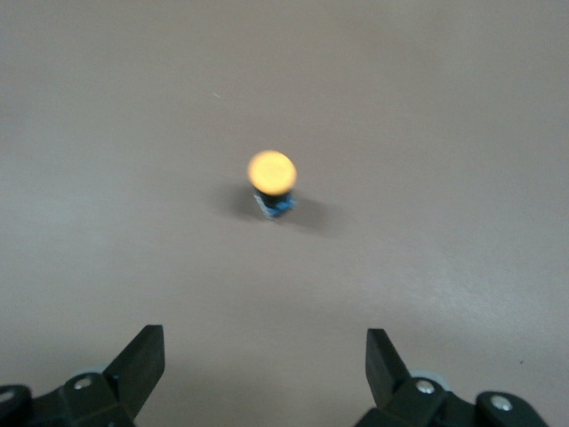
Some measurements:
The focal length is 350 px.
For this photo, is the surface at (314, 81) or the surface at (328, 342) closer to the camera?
The surface at (328, 342) is the nearer one.
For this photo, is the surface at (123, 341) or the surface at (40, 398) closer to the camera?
The surface at (40, 398) is the nearer one.
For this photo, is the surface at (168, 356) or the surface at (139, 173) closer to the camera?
The surface at (168, 356) is the nearer one.
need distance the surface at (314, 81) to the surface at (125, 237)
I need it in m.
My estimate is 0.273 meters.
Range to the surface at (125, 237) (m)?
Roughly 0.349 meters.
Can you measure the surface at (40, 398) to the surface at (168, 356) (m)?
Close to 0.228 meters.
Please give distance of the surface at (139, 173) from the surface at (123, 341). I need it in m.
Somewhere around 0.171 meters.
